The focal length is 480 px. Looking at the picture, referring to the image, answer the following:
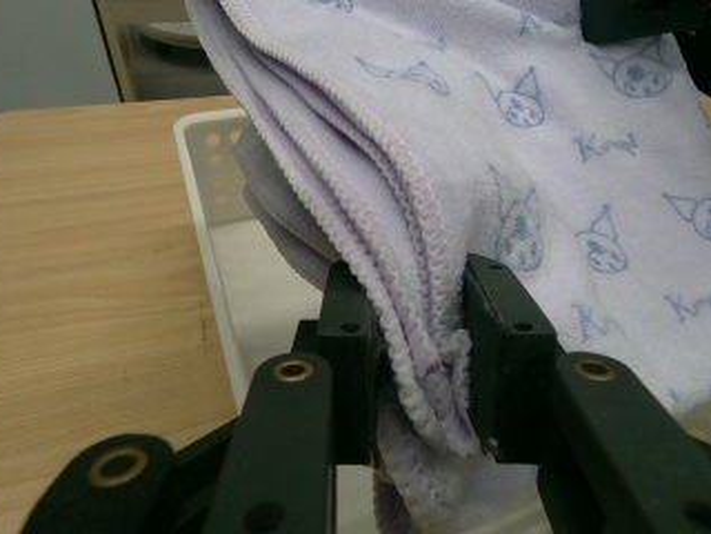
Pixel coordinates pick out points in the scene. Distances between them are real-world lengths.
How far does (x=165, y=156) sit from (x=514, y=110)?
324 millimetres

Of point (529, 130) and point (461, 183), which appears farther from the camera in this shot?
point (529, 130)

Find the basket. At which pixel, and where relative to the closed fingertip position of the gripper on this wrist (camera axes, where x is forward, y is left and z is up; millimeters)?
[229, 256], offset (219, 98, 14)

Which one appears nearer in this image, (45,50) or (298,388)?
(298,388)

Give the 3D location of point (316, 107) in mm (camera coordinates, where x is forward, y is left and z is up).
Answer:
(96, 8, 31)

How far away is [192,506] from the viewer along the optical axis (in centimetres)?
6.1

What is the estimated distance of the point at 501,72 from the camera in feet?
0.566

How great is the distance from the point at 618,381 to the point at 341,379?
0.040m

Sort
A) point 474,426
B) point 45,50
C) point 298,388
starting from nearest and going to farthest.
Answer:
point 298,388 → point 474,426 → point 45,50

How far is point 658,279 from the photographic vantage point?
0.539 feet

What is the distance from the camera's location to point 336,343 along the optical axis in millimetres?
75

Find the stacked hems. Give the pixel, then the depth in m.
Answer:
(418, 334), 0.088 m

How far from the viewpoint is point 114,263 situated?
32.2cm

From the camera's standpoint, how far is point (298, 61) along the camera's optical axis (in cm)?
9.7

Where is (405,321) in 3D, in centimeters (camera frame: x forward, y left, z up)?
(8.9, -0.9, -1.0)

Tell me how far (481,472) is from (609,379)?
0.127ft

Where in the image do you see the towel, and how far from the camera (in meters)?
(563, 167), 0.165 meters

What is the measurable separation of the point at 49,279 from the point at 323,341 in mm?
299

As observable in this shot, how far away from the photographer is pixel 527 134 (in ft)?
0.547

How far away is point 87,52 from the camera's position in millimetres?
1217
